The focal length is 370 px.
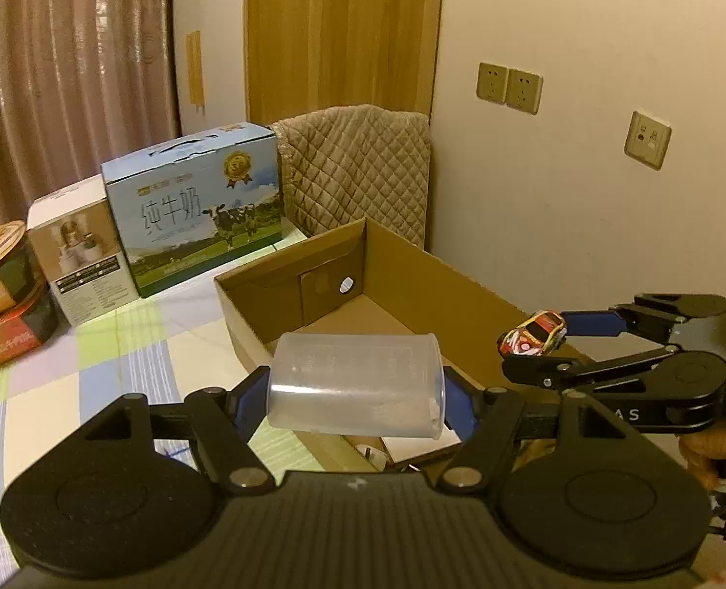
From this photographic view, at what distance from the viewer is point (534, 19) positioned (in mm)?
528

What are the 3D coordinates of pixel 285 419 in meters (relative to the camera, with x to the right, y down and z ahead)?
(-0.029, 0.048, 0.131)

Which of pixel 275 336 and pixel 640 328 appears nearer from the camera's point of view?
pixel 640 328

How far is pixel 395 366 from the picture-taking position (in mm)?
138

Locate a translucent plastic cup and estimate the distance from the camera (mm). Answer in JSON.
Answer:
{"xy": [358, 385], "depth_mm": 133}

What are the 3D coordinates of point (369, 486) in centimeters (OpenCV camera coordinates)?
(0.1, 3.5, 6.0)

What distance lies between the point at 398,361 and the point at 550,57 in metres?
0.74

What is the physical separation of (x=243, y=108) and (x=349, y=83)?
0.23m

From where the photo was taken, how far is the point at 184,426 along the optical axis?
86 mm

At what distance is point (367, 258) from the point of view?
48.6cm

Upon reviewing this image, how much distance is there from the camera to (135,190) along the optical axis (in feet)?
1.32

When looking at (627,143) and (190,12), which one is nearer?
(627,143)

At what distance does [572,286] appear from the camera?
0.73 m

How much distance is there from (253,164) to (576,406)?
0.53 metres

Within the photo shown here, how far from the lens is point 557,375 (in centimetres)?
16.4

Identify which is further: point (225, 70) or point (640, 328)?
point (225, 70)

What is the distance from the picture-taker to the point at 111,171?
0.40 meters

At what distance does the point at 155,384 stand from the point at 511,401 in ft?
1.38
